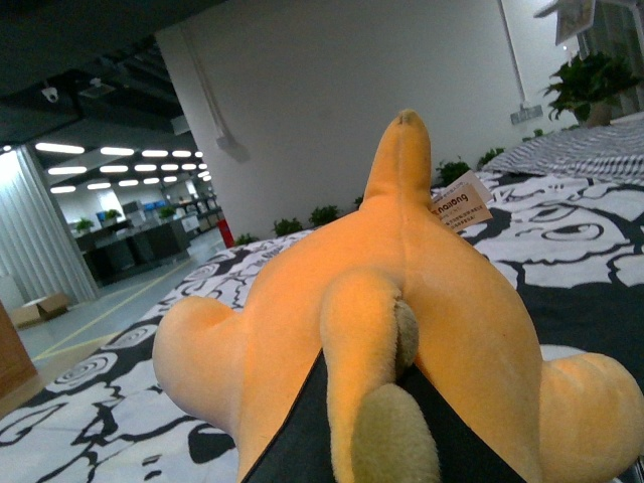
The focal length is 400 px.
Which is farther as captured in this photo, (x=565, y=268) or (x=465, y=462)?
(x=565, y=268)

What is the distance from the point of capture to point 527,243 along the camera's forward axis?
61.8 centimetres

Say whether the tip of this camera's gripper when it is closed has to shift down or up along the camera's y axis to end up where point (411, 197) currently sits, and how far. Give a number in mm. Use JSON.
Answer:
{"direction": "up", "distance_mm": 42}

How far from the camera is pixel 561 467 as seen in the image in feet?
0.41

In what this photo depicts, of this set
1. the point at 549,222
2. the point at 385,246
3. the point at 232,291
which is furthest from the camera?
the point at 232,291

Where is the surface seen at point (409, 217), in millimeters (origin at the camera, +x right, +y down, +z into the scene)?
(33, -10, 150)

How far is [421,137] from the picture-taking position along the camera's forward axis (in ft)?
0.56

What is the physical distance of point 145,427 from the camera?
46.1cm

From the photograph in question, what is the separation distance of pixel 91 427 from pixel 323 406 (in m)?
0.56

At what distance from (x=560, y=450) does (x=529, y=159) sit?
129.0 cm

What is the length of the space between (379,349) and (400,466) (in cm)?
1.9

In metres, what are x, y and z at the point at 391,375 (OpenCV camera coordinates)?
(0.013, 0.024, 0.072)

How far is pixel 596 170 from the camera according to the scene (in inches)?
34.28

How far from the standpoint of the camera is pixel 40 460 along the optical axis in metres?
0.46

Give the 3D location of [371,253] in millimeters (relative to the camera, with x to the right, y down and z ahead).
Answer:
(17, 3, 135)

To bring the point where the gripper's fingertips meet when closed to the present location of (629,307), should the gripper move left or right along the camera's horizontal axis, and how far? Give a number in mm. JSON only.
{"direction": "right", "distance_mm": 282}

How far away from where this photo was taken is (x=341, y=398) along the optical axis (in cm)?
6.8

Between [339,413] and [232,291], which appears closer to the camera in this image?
[339,413]

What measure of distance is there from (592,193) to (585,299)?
1.398 feet

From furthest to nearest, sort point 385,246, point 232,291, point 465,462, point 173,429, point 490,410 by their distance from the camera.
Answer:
point 232,291, point 173,429, point 385,246, point 490,410, point 465,462

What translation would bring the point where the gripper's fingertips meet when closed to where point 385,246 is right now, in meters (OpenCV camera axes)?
(0.014, -0.022, 0.037)

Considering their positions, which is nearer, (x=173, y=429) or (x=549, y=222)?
(x=173, y=429)

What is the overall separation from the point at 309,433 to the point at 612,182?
2.967 feet

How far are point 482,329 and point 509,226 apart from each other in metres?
0.68

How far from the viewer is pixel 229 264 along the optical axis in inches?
52.45

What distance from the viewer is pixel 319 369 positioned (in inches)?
2.95

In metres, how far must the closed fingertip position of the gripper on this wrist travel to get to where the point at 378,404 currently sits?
0.03
